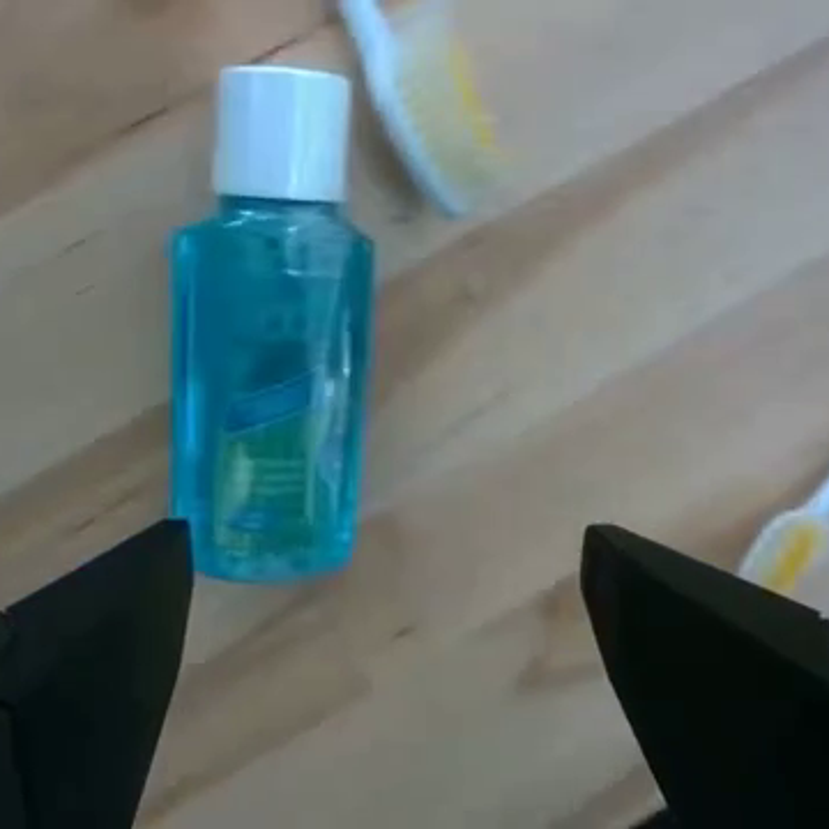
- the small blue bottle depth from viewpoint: 12.6 centimetres.
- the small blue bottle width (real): 3.5 centimetres.
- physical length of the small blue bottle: 8.9 centimetres.
